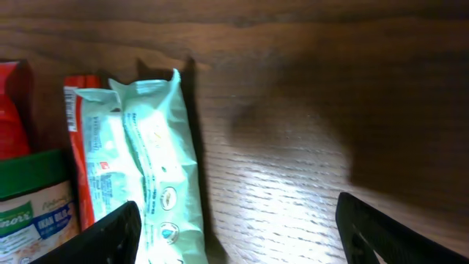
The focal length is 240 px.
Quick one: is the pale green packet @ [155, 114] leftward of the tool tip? yep
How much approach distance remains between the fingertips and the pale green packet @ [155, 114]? approximately 4.3 cm
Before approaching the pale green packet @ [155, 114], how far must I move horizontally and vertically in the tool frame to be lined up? 4.0 cm to the left, 2.8 cm up
